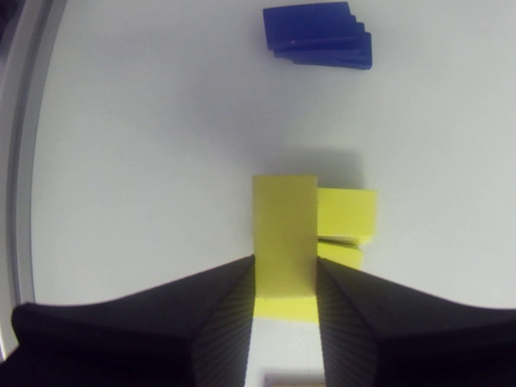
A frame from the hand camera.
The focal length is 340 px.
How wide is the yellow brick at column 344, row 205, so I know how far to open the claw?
It measures about 26 millimetres.
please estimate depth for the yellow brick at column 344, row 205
Approximately 148 millimetres.
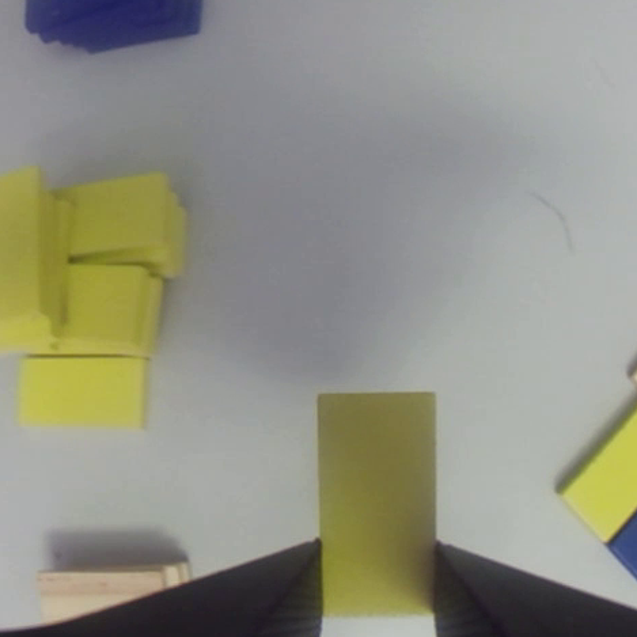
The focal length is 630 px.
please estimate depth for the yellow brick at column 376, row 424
Approximately 124 millimetres.
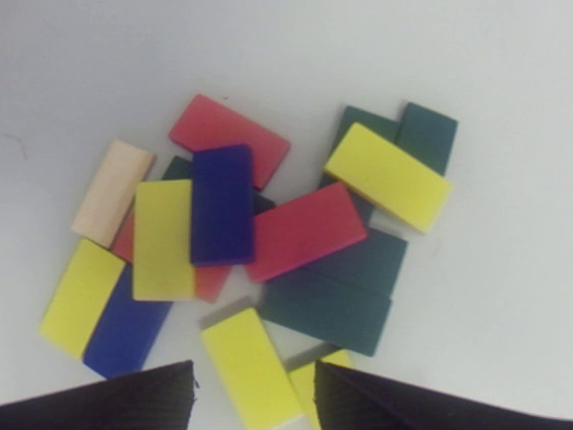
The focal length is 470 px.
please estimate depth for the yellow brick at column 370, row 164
Approximately 155 millimetres.
